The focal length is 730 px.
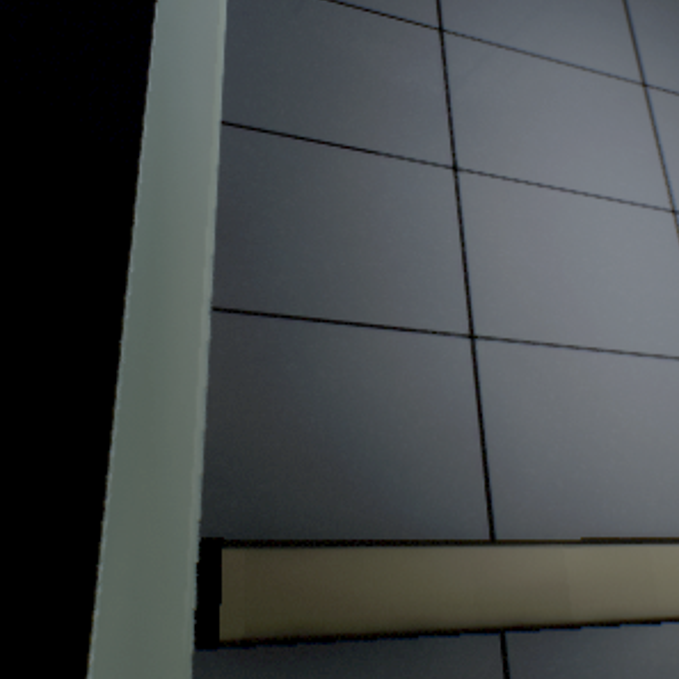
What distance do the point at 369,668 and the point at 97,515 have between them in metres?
1.08

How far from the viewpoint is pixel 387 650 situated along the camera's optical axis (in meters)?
1.62

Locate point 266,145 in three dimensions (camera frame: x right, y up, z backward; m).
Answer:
(-0.19, 0.50, -1.80)

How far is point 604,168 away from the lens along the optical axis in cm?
227

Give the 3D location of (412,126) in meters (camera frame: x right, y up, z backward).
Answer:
(0.20, 0.61, -2.01)

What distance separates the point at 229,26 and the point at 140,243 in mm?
1348

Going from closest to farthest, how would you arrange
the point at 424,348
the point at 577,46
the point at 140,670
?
1. the point at 140,670
2. the point at 424,348
3. the point at 577,46

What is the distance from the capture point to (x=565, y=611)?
5.72ft

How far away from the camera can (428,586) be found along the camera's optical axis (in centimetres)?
163

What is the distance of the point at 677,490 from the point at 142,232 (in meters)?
1.78

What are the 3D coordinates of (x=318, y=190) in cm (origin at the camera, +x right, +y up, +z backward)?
(-6, 39, -183)

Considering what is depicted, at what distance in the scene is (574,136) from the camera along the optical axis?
7.42ft

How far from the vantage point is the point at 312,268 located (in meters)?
1.77

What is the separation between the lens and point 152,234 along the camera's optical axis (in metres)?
0.73

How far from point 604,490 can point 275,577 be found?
91 centimetres

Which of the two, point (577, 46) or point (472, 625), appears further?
point (577, 46)

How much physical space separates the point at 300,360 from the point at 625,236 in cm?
115

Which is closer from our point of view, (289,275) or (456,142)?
(289,275)

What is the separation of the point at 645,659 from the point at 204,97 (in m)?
1.70

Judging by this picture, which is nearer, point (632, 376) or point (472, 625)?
point (472, 625)

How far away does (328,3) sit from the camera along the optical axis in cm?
200

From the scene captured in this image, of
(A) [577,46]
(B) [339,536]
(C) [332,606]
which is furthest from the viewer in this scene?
(A) [577,46]

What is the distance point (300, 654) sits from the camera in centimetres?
155
